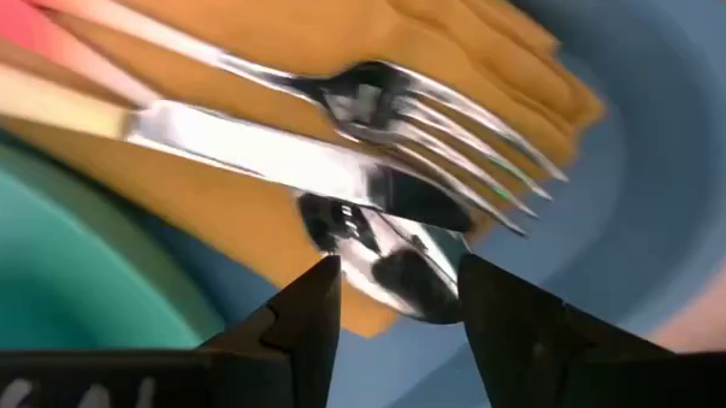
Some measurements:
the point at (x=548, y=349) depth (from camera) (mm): 63
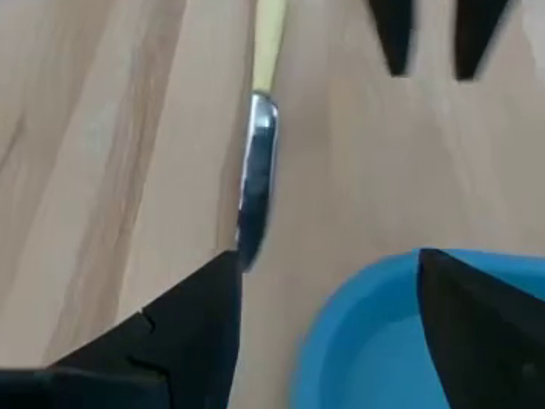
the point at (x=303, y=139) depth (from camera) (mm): 267
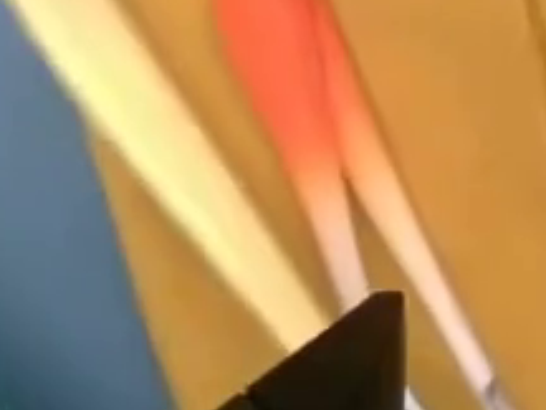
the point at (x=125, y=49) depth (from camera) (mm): 186
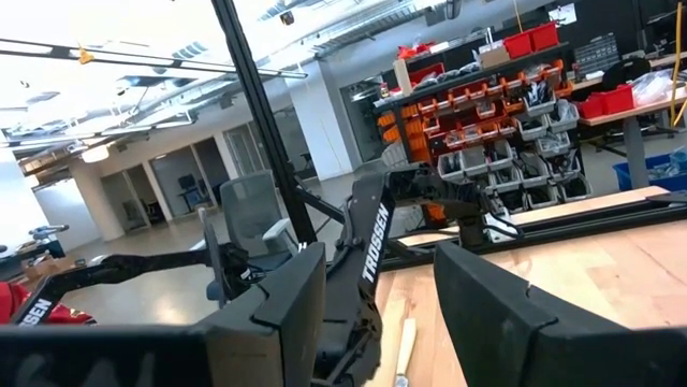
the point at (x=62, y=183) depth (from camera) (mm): 4966
